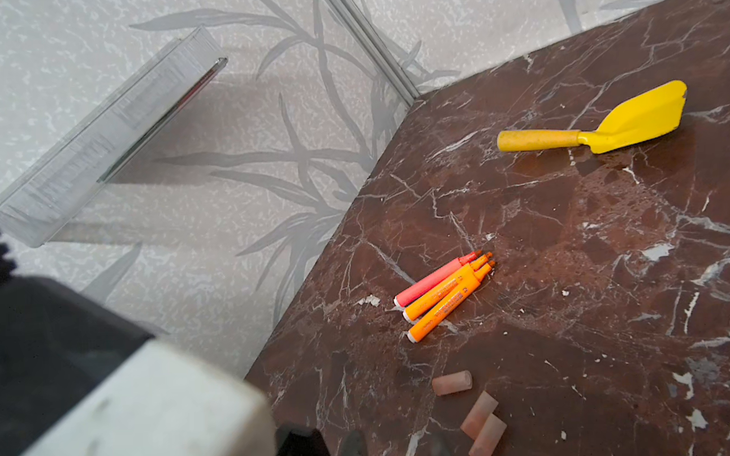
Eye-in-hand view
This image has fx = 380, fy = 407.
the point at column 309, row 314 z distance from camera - 636 mm
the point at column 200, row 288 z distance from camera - 690 mm
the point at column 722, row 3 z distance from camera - 402 mm
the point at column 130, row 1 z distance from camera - 627 mm
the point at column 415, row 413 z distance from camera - 376 mm
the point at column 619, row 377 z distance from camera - 267 mm
